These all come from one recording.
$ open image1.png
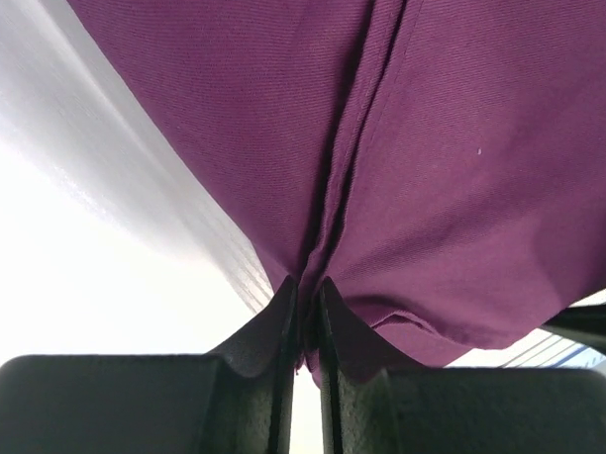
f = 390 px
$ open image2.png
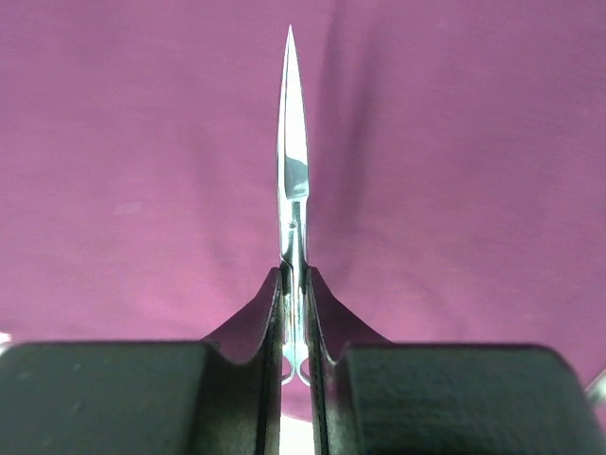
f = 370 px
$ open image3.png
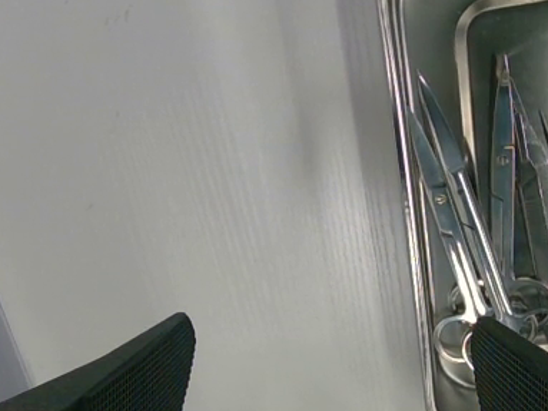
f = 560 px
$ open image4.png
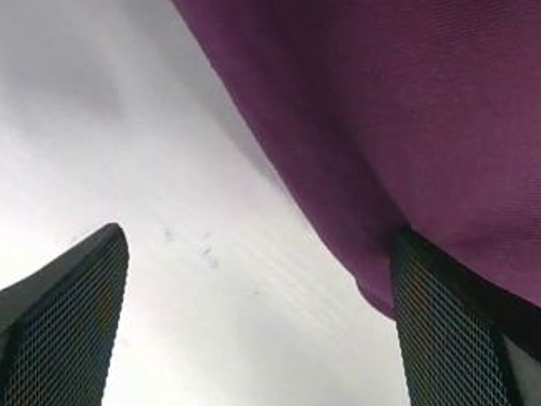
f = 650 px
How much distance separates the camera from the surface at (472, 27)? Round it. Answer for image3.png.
Approximately 25 cm
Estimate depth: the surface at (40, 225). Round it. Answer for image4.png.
Approximately 19 cm
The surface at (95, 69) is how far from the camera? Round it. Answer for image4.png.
Approximately 16 cm
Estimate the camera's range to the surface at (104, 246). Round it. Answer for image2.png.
Approximately 19 cm
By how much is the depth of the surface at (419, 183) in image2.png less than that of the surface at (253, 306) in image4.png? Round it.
9 cm
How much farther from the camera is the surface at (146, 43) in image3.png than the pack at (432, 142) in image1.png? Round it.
15 cm
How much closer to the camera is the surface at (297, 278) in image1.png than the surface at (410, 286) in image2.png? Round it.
3 cm
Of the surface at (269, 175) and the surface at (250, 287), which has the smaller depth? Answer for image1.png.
The surface at (269, 175)
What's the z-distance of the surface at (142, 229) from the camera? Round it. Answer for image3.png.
Approximately 31 cm
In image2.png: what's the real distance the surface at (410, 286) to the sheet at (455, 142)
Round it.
Approximately 7 cm
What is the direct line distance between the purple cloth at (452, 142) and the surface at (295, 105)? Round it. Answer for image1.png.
Approximately 6 cm
